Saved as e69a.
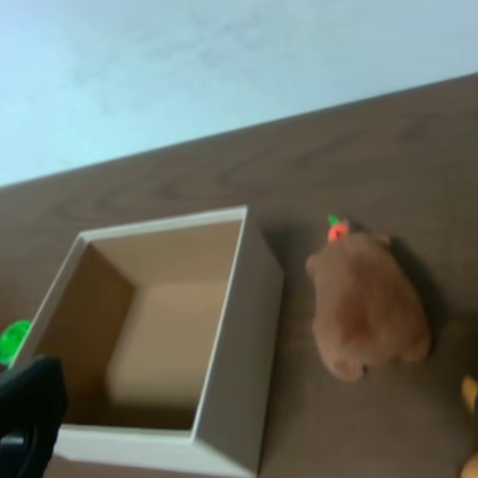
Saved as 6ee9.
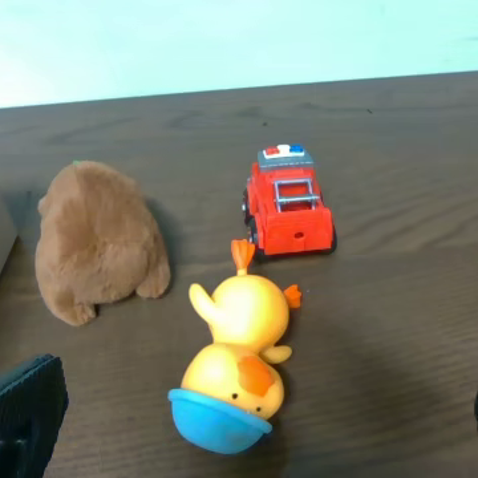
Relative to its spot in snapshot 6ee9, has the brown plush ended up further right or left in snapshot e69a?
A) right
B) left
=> A
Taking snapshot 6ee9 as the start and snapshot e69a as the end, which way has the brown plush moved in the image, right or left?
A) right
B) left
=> A
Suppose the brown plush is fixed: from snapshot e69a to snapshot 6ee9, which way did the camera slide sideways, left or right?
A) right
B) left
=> A
